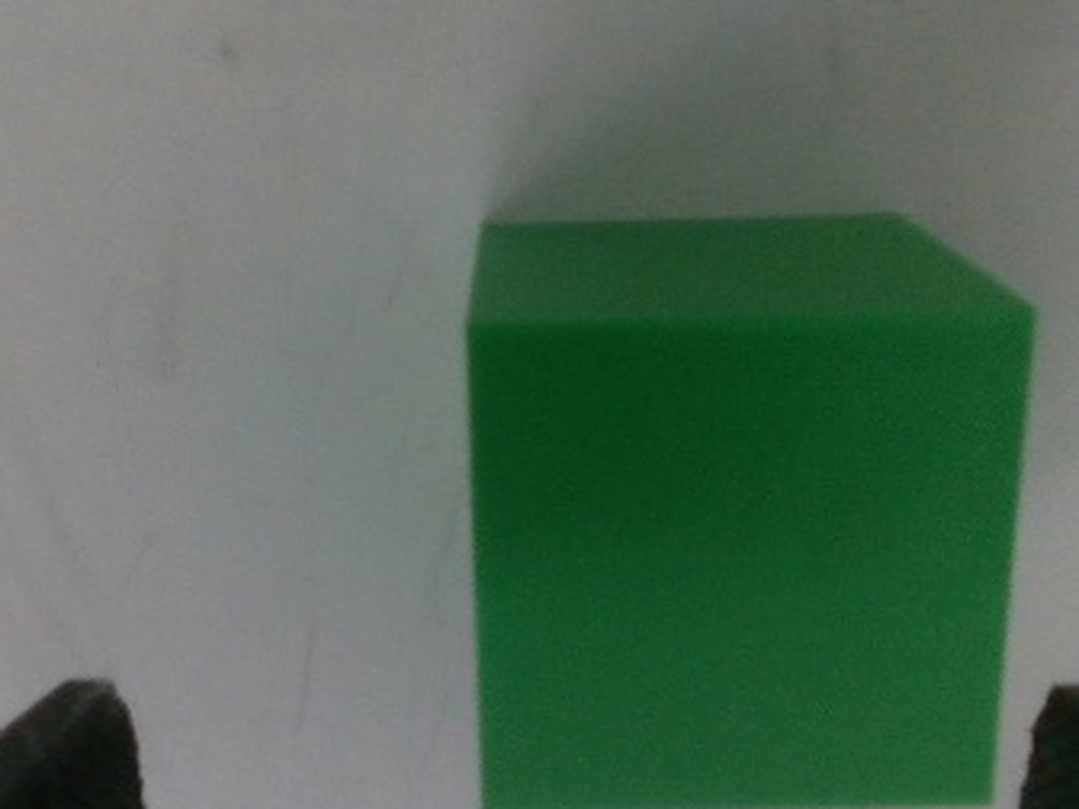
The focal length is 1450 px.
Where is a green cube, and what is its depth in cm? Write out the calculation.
Position in the image: (740, 515)
Edge pixels: (475, 519), (1017, 510)
Apparent size = sqrt((1017 - 475)**2 + (519 - 510)**2) = 542 px
Physical size ~ 4.9 cm
Distance from the camera = focal length * physical size / apparent size = 1450 * 4.9 / 542 = 13.1 cm
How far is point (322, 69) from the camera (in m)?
0.162
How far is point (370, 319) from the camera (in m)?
0.172
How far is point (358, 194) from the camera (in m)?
0.167
